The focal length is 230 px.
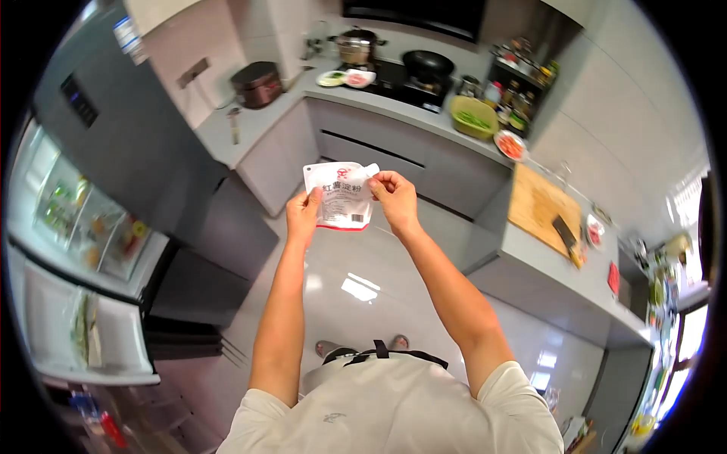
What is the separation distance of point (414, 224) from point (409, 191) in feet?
0.222

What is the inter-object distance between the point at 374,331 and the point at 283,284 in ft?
4.164

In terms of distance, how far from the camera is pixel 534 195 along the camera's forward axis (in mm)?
821

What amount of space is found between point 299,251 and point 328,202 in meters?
0.129

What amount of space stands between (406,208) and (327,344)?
4.002ft

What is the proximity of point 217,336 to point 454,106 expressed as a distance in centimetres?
205.0

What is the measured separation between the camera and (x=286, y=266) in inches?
17.01

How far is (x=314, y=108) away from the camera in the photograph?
53.95 inches

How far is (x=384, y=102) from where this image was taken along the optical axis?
1132 mm

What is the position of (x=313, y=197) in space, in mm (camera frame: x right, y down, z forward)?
(-99, -66, 468)

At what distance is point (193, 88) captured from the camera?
37.35 inches

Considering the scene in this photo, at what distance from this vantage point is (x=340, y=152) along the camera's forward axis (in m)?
1.754

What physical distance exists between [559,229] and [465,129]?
2.193ft

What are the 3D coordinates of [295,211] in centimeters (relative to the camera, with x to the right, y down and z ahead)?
(-13.5, -3.6, 45.8)

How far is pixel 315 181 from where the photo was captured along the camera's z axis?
0.453 m

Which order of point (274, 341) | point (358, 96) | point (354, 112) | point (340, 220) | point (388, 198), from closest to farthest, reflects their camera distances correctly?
point (274, 341), point (388, 198), point (340, 220), point (358, 96), point (354, 112)

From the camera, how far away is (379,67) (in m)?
1.206

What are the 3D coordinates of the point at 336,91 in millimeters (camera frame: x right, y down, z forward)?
(-154, -827, 1221)

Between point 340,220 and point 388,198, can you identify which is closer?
point 388,198

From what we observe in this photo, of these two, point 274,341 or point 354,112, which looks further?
point 354,112

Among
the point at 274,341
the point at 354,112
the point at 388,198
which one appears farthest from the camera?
the point at 354,112

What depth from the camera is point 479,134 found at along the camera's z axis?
37.49 inches

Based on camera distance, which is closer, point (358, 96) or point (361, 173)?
point (361, 173)
